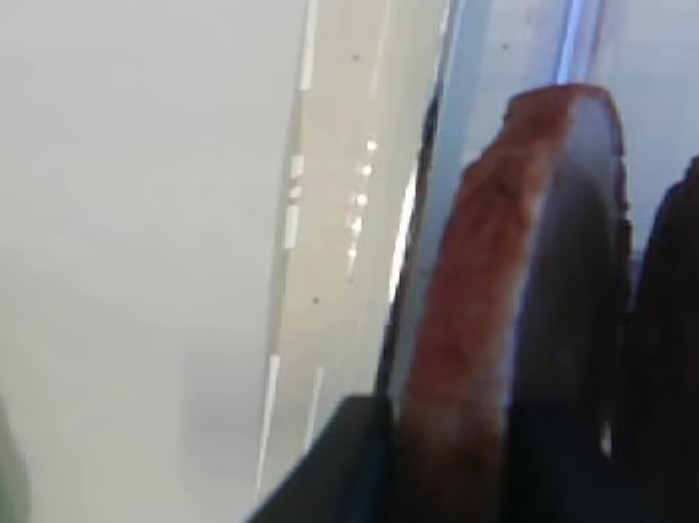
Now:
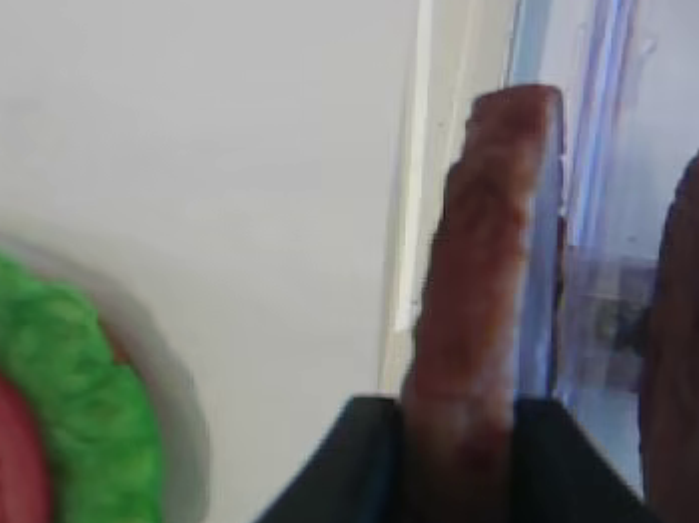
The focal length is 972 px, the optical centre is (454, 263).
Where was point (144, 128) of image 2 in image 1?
out of view
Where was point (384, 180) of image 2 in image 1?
[273, 134]
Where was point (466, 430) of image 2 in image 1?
moved
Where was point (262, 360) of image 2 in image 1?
[101, 378]
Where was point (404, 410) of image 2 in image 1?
on the gripper
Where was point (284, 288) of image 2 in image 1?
[131, 281]
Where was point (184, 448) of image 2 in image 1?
out of view
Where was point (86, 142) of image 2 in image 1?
out of view
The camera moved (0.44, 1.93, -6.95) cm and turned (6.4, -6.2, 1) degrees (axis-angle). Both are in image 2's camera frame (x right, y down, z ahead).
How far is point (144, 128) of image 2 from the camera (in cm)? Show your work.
Match in image 1: out of view, so can't triangulate
Depth: about 26.7 cm
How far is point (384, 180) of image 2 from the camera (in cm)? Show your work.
Match in image 1: (273, 134)
Lens distortion: small
Without the rotation = (273, 134) rotated by (-6.4, 6.2, -1) degrees = (380, 247)
Disparity in y = 247 - 180 = 67 px
Pixels from centre = 247 - 263 = -16 px
Depth = (focal length * move down - pixels from centre * move ahead) / disparity = (972 * 1.93 - (-16) * (-6.95)) / 67 = (1875.96 - 111.2) / 67 = 1764.76 / 67 = 26.3 cm
